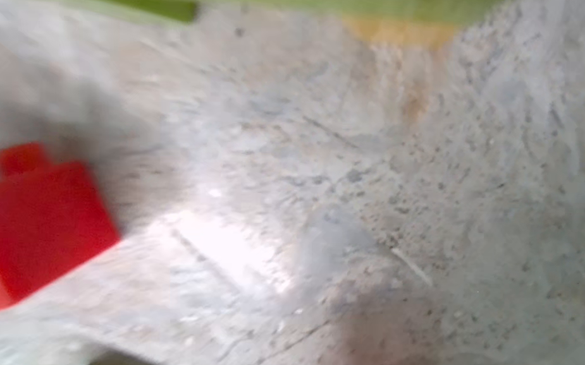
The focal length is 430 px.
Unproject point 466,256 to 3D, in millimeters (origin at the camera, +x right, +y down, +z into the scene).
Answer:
(40, 16, 92)

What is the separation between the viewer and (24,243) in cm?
8.3

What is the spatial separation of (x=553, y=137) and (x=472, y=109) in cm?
1.8

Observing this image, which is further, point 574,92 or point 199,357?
point 199,357

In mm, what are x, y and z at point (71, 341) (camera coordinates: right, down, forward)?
(-58, 40, 118)

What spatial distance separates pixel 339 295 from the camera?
100mm

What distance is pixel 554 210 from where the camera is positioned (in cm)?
8.6

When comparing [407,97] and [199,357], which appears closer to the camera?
[407,97]

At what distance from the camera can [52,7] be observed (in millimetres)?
99

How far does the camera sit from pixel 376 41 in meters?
0.088

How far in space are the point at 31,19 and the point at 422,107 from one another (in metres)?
0.081

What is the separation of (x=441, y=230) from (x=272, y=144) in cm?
4.1

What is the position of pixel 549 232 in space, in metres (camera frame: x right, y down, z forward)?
(0.058, 0.010, 0.087)

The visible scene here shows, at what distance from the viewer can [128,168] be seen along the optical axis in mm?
103

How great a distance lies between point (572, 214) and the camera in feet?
0.281

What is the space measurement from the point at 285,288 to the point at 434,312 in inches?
1.44

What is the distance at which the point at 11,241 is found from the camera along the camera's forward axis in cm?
8.2

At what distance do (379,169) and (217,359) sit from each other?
0.063m

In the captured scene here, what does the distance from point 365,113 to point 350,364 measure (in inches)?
2.27

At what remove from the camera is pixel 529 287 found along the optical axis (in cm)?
9.0
